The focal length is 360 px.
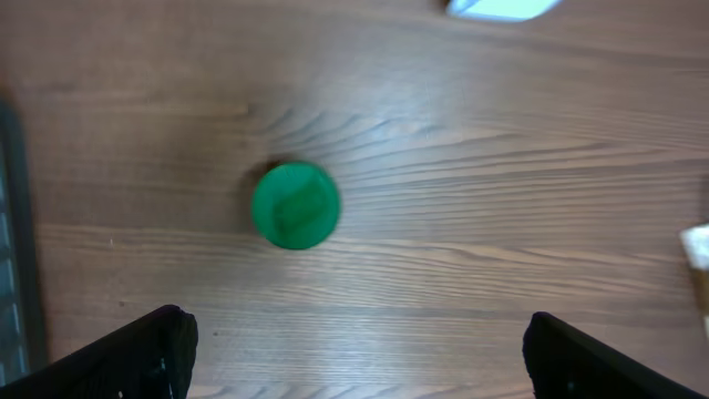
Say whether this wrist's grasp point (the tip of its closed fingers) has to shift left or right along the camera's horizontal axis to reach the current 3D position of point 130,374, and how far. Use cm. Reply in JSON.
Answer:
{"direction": "left", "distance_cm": 4.6}

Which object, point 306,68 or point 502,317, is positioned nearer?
point 306,68

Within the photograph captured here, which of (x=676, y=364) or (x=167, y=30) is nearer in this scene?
(x=167, y=30)

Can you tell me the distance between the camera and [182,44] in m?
0.31

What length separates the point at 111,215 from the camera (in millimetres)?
323

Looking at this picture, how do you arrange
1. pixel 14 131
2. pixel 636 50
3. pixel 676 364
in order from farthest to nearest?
1. pixel 676 364
2. pixel 636 50
3. pixel 14 131

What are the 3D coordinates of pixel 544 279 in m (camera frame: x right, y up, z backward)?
(0.208, -0.088, -0.396)

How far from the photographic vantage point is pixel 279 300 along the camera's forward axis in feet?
1.17

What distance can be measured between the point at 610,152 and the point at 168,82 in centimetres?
44.6

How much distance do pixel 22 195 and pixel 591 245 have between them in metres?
0.55

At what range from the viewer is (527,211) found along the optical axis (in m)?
0.38

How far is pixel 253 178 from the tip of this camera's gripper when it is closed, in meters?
0.26

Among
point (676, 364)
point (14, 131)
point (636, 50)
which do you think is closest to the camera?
point (14, 131)

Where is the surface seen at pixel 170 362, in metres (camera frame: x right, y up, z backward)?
(-0.046, -0.040, -0.088)

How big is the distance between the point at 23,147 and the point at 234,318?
0.23 metres

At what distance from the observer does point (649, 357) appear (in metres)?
0.43

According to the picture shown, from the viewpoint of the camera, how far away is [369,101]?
1.112ft

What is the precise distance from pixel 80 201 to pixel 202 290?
133 mm

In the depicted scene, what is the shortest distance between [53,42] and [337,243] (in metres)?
0.30

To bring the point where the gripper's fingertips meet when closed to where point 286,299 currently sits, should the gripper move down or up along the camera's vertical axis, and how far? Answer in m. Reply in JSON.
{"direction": "down", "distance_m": 0.066}

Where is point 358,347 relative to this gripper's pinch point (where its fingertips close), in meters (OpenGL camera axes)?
(0.003, -0.121, -0.283)

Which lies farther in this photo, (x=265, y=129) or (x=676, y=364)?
(x=676, y=364)

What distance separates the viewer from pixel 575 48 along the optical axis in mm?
359

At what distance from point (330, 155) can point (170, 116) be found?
146 mm

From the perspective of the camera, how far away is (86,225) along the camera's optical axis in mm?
321

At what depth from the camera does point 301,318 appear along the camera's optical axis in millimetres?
364

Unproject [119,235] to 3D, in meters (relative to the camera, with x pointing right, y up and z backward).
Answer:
(-0.217, -0.032, -0.326)
